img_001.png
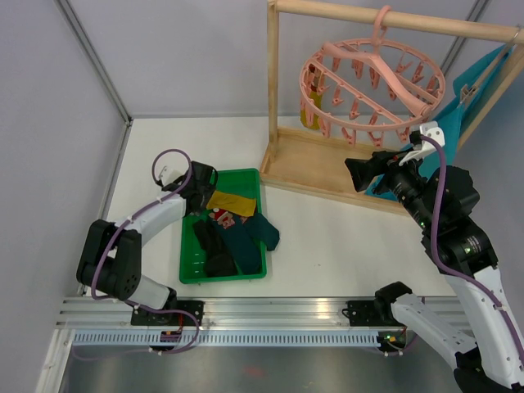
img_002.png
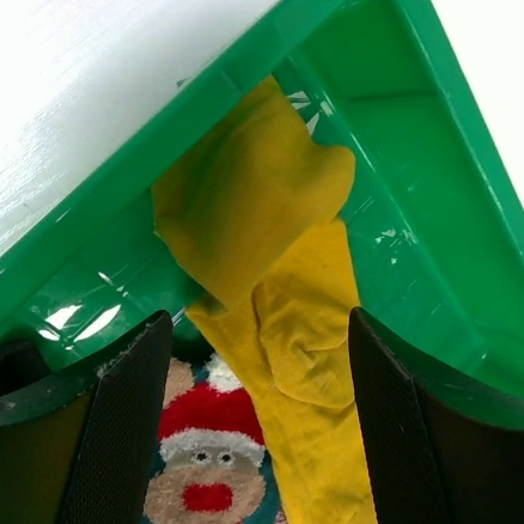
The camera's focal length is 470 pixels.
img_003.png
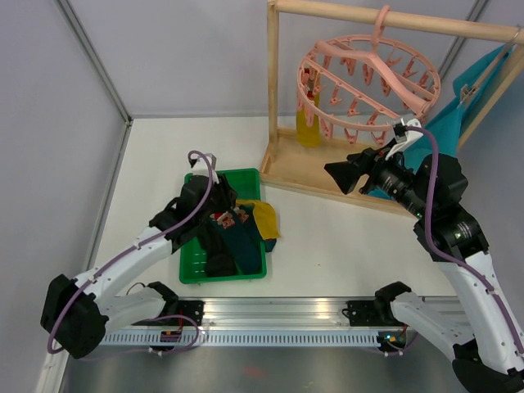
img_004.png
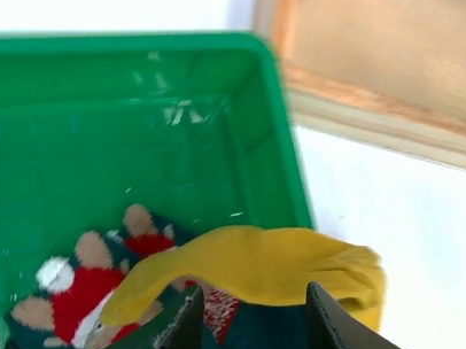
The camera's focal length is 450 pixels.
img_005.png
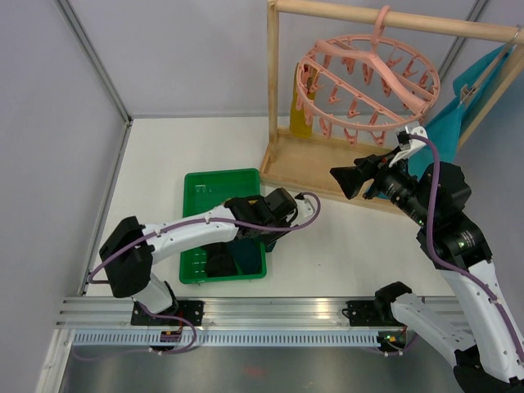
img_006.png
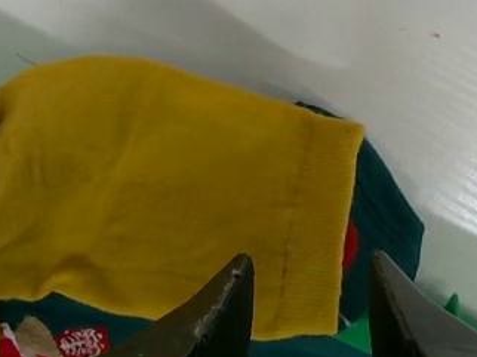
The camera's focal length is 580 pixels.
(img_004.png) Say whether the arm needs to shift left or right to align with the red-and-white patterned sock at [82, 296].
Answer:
Left
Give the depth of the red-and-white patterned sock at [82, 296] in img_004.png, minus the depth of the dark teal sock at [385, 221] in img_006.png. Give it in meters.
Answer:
0.059 meters
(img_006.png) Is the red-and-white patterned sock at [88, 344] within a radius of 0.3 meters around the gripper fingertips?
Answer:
Yep
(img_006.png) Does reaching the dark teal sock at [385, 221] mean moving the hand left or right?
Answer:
Right
